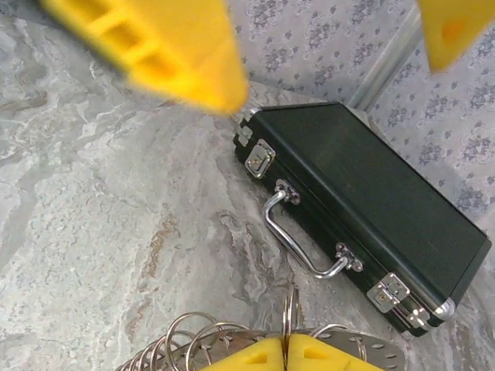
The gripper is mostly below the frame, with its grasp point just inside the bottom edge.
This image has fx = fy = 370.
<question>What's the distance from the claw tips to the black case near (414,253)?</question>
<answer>0.295 m.</answer>
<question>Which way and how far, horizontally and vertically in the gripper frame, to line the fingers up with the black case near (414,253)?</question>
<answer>Right by 0.130 m and down by 0.112 m.</answer>
